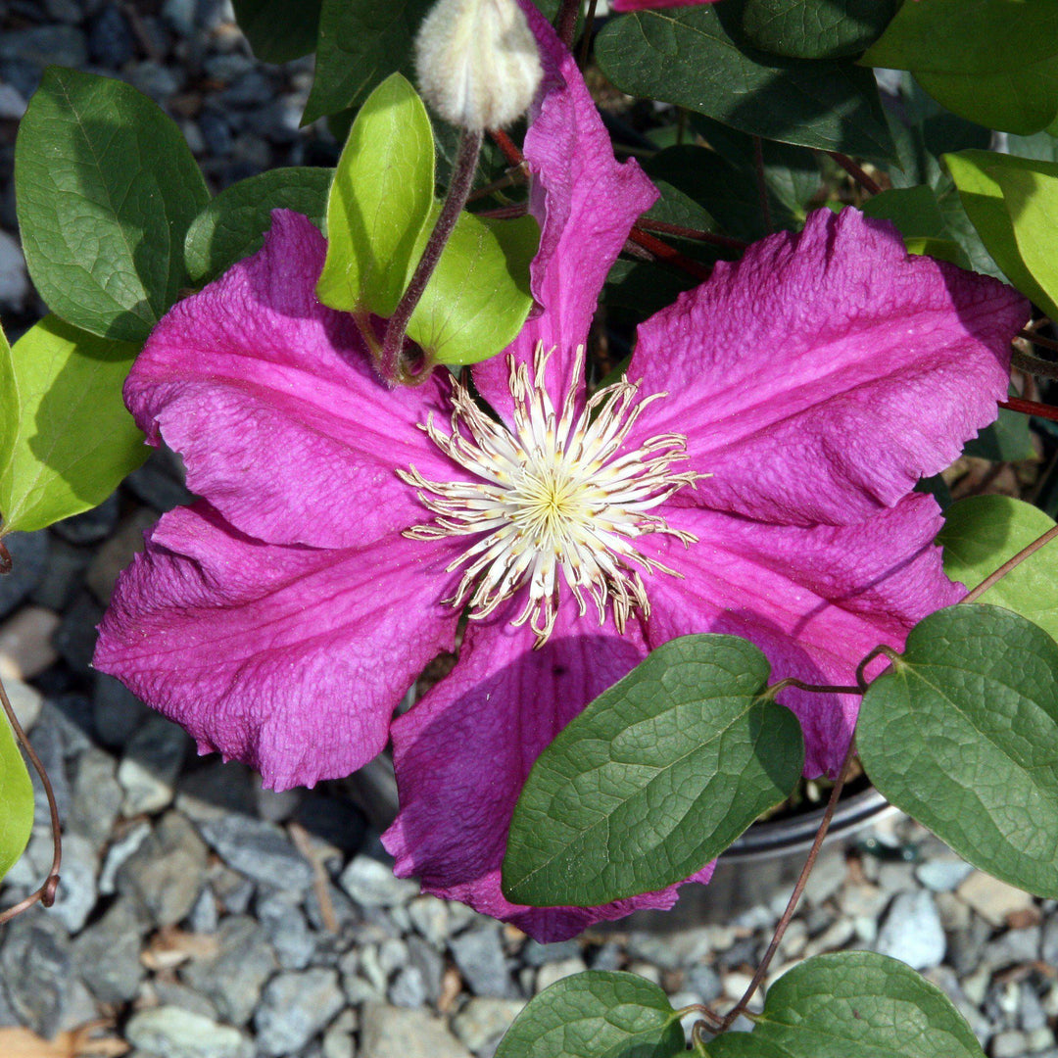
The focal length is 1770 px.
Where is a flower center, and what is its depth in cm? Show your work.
Pixel: (552, 499)
Edges: (401, 477), (696, 539)
Span in the image = √((696 − 401)² + (539 − 477)²) = 301 px
True span ≈ 4.6 cm
Depth = focal length × true span / span in the image = 1770 × 4.6 / 301 = 27.0 cm
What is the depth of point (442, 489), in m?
0.268
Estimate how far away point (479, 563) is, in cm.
26.9
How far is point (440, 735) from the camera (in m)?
0.269
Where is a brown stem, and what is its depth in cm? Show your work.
Pixel: (794, 894)
Edges: (725, 1030), (854, 742)
Span in the image = √((854 − 725)² + (1030 − 742)²) = 316 px
True span ≈ 4.6 cm
Depth = focal length × true span / span in the image = 1770 × 4.6 / 316 = 25.8 cm
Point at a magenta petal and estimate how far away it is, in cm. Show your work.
Pixel: (825, 371)
Edges: (638, 425), (1026, 317)
Span in the image = √((1026 − 638)² + (425 − 317)²) = 403 px
True span ≈ 5.8 cm
Depth = focal length × true span / span in the image = 1770 × 5.8 / 403 = 25.5 cm
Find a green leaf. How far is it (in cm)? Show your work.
Pixel: (652, 777)
Edges: (509, 897), (769, 669)
Span in the image = √((769 − 509)² + (897 − 669)²) = 346 px
True span ≈ 4.6 cm
Depth = focal length × true span / span in the image = 1770 × 4.6 / 346 = 23.5 cm
